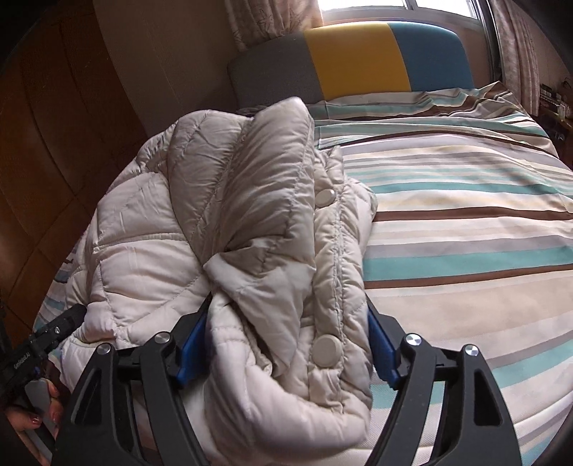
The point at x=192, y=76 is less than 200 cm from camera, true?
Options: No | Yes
Yes
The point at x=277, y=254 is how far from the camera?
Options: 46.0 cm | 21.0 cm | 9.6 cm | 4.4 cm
9.6 cm
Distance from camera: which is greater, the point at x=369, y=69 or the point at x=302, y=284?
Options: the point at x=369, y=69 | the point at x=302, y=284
the point at x=369, y=69
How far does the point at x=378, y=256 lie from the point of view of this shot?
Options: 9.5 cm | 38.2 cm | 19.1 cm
19.1 cm
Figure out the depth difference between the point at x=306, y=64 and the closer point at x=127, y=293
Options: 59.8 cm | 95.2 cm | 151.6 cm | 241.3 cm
59.8 cm
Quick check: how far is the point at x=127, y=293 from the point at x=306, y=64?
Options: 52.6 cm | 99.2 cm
99.2 cm
